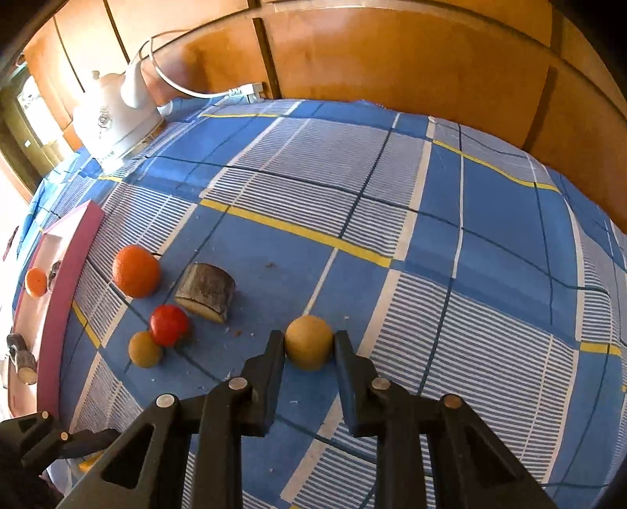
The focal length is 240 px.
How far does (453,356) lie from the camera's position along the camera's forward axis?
112 mm

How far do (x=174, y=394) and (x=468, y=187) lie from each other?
0.888ft

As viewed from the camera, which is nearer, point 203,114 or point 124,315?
point 124,315

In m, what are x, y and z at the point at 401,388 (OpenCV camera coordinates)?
(0.033, 0.041, 0.074)

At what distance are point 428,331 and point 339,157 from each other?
0.530ft

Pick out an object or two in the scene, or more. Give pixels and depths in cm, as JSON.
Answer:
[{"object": "red fruit", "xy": [169, 325], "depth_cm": 12.2}, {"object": "tan round fruit", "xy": [308, 347], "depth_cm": 10.7}]

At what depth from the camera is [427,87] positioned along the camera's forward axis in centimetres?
20.8

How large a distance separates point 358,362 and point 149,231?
21.1 centimetres

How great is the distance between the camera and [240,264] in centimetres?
15.8

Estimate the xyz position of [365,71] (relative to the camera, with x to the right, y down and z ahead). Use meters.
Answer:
(0.076, -0.266, 0.226)

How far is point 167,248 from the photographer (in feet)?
0.57

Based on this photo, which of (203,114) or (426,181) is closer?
(426,181)

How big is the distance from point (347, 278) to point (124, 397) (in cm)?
17.9

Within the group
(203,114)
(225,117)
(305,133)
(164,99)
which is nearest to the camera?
(305,133)

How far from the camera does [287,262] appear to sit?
15.4cm

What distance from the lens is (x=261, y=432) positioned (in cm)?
6.4

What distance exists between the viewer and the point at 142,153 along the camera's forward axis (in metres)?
0.28

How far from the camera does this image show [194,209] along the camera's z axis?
0.19m
